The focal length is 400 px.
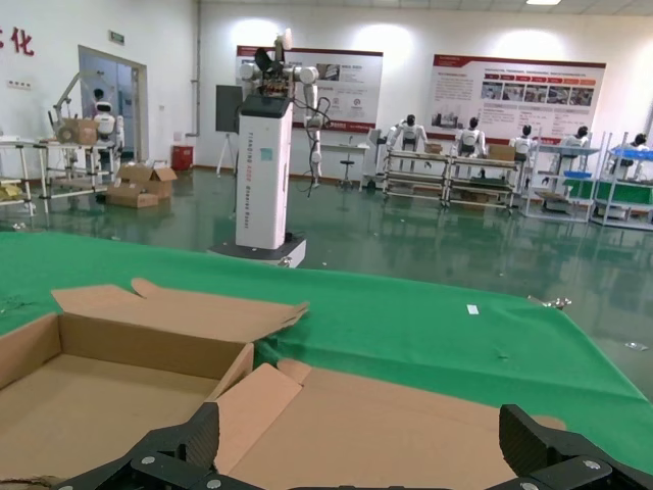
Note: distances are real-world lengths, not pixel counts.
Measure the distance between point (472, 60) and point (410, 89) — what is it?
978 mm

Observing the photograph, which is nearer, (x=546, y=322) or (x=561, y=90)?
(x=546, y=322)

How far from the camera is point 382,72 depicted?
6181mm

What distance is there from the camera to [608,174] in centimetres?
520.8

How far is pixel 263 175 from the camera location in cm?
248.2

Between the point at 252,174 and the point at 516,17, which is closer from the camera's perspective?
the point at 252,174

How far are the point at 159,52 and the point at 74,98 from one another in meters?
1.689

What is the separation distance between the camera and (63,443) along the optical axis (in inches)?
13.83

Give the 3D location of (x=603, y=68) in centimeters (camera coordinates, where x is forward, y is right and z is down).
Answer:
(564.5, 392.7, -255.0)

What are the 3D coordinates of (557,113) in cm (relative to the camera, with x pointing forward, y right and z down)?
(589.7, 340.9, -198.9)

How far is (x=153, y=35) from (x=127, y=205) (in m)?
3.013

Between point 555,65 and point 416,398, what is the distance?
6808 millimetres

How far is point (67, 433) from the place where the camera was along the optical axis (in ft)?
1.194

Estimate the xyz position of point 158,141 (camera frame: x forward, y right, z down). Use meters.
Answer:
(6.386, -2.730, -1.701)

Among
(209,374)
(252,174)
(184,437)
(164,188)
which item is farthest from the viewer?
(164,188)

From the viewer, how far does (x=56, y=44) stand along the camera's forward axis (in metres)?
4.733

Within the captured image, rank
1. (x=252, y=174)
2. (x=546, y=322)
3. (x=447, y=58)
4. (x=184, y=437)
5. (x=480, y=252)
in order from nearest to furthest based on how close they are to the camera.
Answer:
1. (x=184, y=437)
2. (x=546, y=322)
3. (x=252, y=174)
4. (x=480, y=252)
5. (x=447, y=58)

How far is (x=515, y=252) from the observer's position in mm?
3919

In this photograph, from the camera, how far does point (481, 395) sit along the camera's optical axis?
0.466m

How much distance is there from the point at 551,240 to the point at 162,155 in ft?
18.988

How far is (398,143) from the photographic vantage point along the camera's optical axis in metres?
5.877

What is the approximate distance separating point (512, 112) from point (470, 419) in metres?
6.540

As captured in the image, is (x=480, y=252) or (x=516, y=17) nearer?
(x=480, y=252)
